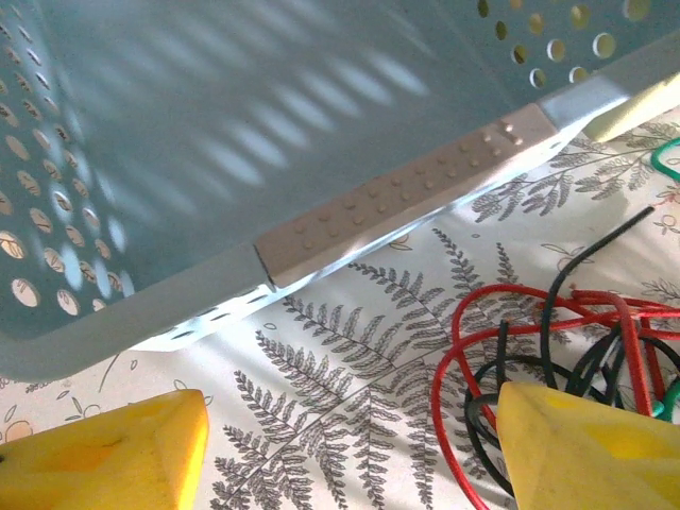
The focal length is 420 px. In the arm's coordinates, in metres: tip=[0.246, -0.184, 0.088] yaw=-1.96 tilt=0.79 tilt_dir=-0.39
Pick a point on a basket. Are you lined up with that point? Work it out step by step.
Basket: at (206, 153)
Where the gripper would land, going straight down: (350, 403)
Error right in the image ≈ -0.066 m
Error up in the image ≈ 0.111 m
Image right, in the arm's axes = (cos(yaw), sin(yaw)) = (cos(-1.96), sin(-1.96)) = (-0.379, -0.925)
Image up, in the arm's axes = (-sin(yaw), cos(yaw)) = (0.925, -0.379)
Move = error right · image right + error up · image up = -0.066 · (-0.379, -0.925) + 0.111 · (0.925, -0.379) = (0.128, 0.019) m
Target = tip + move = (0.246, -0.184) + (0.128, 0.019) = (0.374, -0.165) m
Length of the move = √(0.128² + 0.019²) = 0.129 m
Lined up (within 0.02 m)? 0.129 ≥ 0.02, so no
